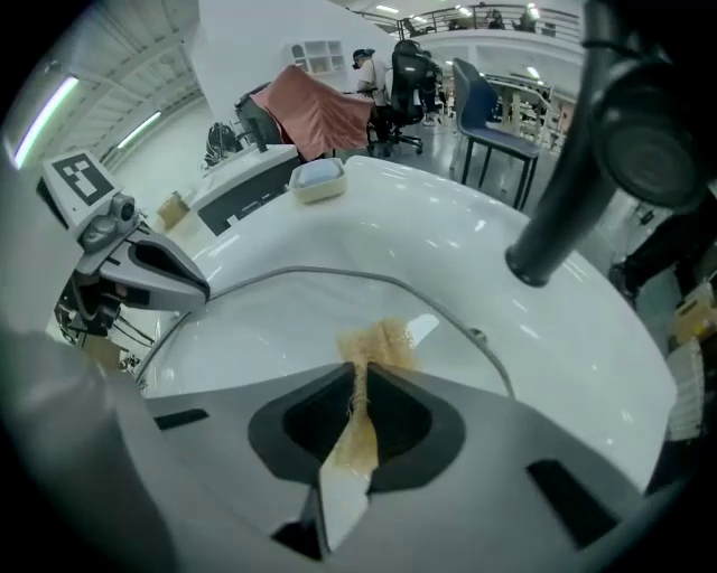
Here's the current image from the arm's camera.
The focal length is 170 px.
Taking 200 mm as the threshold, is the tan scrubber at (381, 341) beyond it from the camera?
nope

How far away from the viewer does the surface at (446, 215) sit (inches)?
Looks like 5.7 in.

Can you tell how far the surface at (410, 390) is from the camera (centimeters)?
Roughly 7.1 cm from the viewpoint.

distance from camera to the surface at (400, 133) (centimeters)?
It's roughly 152.5 cm from the lens.

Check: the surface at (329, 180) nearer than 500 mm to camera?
yep

